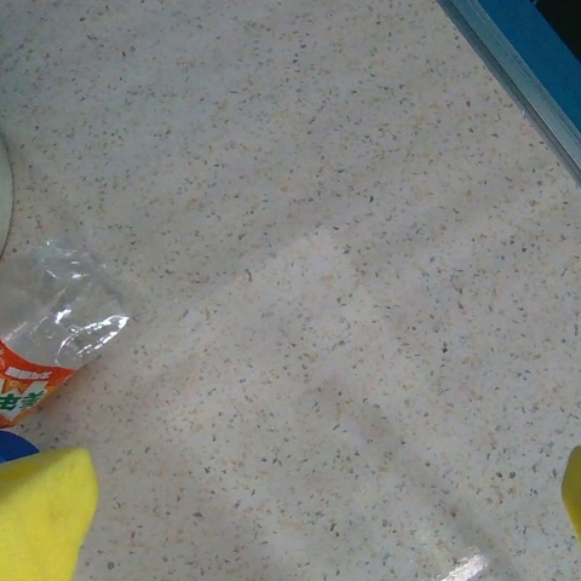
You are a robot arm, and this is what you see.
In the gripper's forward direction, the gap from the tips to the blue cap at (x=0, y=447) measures 9.4 cm.
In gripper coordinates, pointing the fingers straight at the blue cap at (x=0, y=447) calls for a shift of 14.9 cm to the left and 8.6 cm down.
